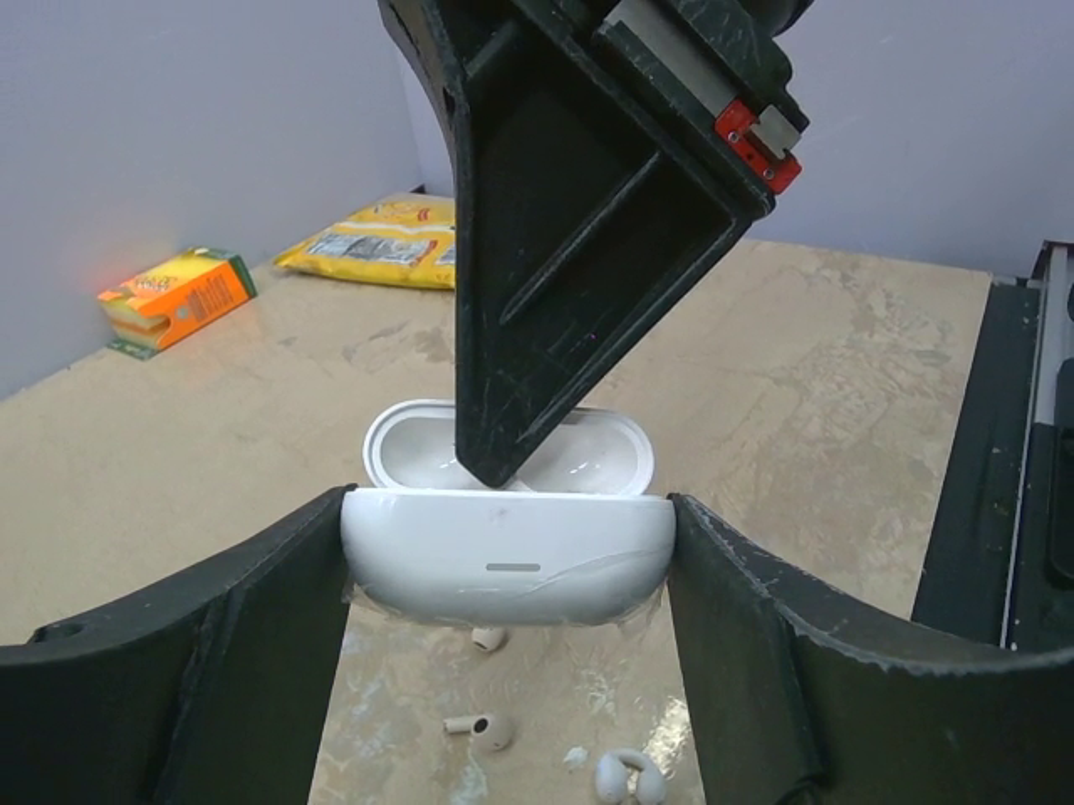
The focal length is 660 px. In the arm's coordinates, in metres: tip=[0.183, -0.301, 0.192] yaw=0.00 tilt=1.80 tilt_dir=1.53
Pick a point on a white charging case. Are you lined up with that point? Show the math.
White charging case: pixel (505, 559)
Where the gripper would land if lowered straight down: (511, 515)
Error right in the picture ≈ 0.002 m
Error up in the picture ≈ -0.024 m
Picture right, in the arm's axes = (cos(yaw), sin(yaw)) = (cos(0.00), sin(0.00)) = (1.000, 0.000)
Picture up, in the arm's axes = (-sin(yaw), cos(yaw)) = (0.000, 1.000)
Move = error right × picture right + error up × picture up = 0.002 × (1.000, 0.000) + (-0.024) × (0.000, 1.000) = (0.002, -0.024) m
New position = tip + move = (0.183, -0.301) + (0.002, -0.024) = (0.185, -0.325) m
Distance to move = √(0.002² + (-0.024)²) = 0.024 m
Lined up (within 0.02 m)? 0.024 ≥ 0.02, so no
